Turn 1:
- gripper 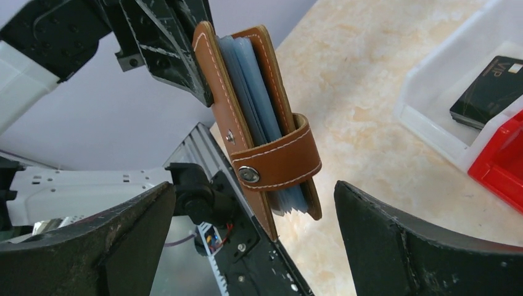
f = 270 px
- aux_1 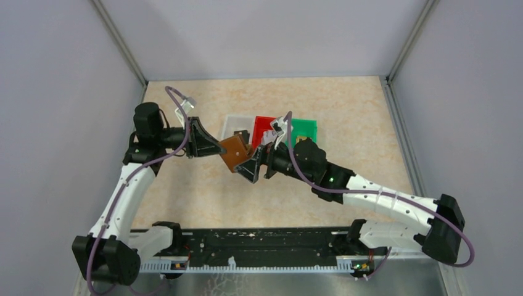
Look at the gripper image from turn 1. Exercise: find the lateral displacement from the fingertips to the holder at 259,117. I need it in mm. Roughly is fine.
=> Right by 3 millimetres.
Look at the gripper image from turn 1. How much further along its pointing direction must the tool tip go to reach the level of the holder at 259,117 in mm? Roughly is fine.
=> 6 millimetres.
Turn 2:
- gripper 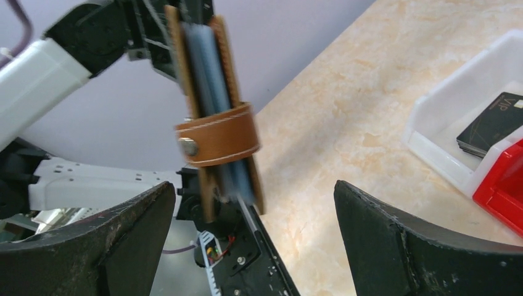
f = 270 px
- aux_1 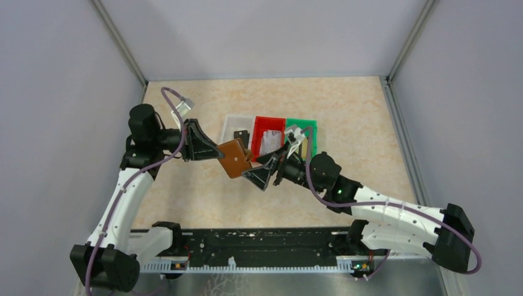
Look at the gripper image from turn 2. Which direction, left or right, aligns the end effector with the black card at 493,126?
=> Right.
